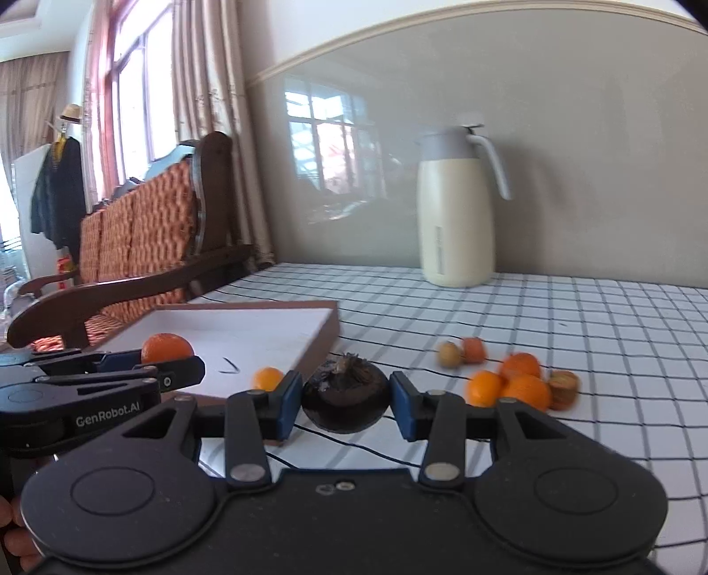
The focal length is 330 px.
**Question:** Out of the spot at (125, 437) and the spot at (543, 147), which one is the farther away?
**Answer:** spot at (543, 147)

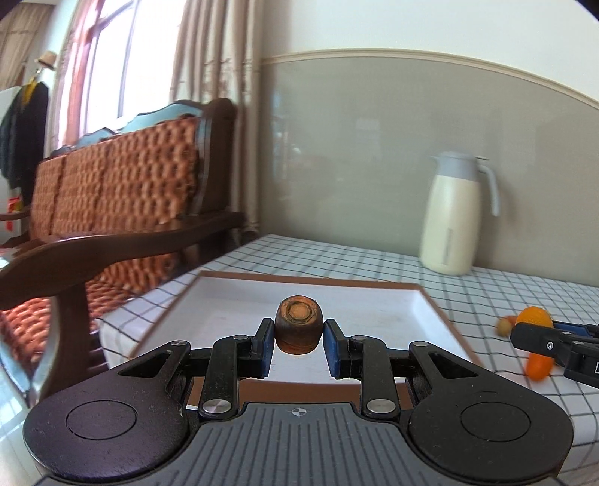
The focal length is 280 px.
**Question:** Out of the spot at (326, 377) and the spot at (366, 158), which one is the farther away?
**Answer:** spot at (366, 158)

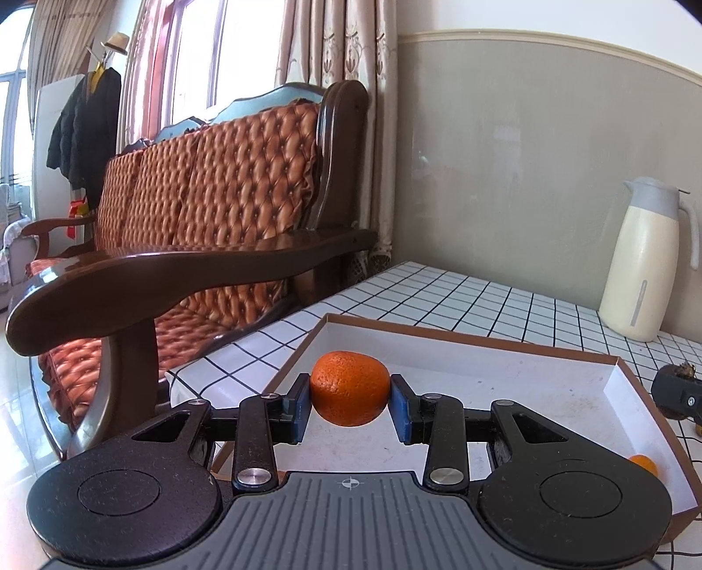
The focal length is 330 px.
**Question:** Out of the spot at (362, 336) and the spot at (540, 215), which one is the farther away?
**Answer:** spot at (540, 215)

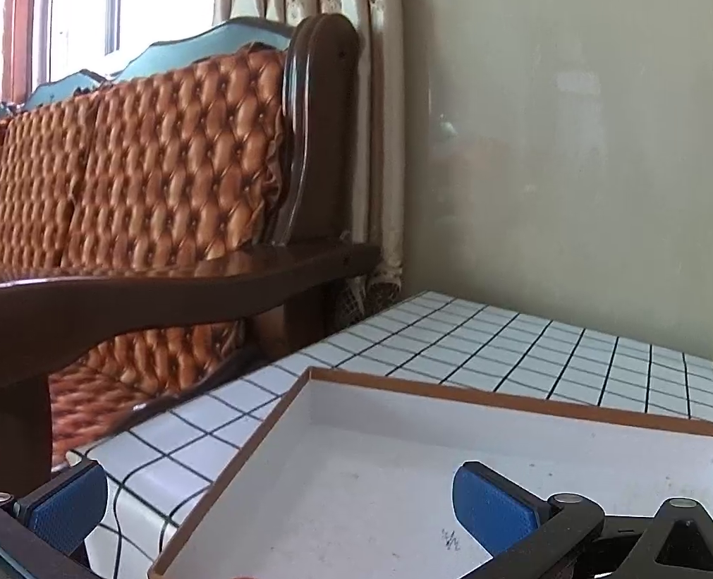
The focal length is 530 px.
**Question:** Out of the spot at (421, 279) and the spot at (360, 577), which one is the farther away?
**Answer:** spot at (421, 279)

